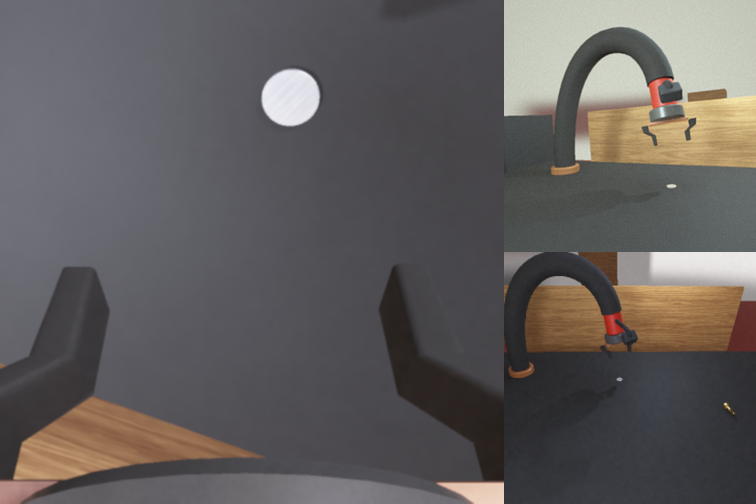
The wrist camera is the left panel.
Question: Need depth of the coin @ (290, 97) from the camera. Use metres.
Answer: 0.193 metres

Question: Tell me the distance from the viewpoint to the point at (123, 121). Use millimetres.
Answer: 206 millimetres

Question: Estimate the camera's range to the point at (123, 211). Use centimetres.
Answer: 23.2 centimetres

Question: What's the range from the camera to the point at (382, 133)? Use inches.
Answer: 7.9 inches

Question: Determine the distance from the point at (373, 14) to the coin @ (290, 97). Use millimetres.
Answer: 38 millimetres

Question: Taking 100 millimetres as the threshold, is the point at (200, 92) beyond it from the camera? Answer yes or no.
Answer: yes

